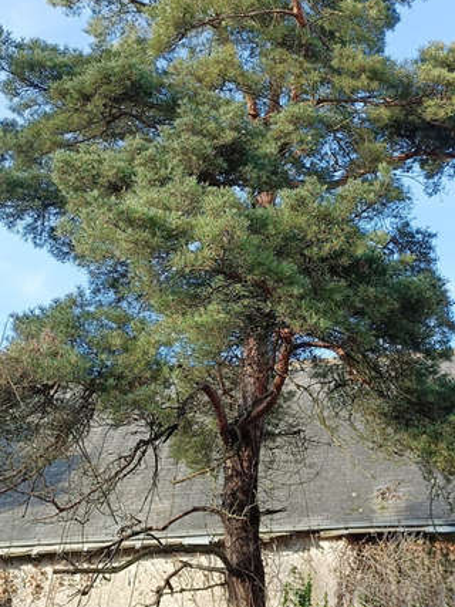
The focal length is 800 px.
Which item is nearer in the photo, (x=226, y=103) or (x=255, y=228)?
(x=255, y=228)

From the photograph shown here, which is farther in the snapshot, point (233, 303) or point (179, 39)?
point (179, 39)

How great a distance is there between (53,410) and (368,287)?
251 centimetres

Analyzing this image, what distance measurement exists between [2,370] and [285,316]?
193cm

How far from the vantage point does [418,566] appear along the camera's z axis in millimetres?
8429

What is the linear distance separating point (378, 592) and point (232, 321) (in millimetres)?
4614

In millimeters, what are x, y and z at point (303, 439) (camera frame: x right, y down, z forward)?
(752, 1344, 7813)

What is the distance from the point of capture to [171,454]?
304 inches

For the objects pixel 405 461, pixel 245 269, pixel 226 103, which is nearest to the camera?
pixel 245 269

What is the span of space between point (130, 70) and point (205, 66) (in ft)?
2.58

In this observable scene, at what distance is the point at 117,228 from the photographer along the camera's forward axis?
551cm

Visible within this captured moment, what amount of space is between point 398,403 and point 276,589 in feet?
11.4

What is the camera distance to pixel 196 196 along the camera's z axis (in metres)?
5.60

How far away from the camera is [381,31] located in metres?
7.60

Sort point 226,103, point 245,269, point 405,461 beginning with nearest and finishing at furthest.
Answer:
point 245,269 → point 226,103 → point 405,461

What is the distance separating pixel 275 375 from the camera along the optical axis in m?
6.90

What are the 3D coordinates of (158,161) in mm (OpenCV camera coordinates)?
(-515, -1072, 6049)

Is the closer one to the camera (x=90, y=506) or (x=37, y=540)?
(x=90, y=506)

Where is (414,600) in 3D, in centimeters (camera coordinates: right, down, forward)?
(201, 320, 846)

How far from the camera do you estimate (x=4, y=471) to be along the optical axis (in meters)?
6.07

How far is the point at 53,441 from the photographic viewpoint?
6.09m

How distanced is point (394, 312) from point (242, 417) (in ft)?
5.43

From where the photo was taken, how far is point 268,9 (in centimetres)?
670
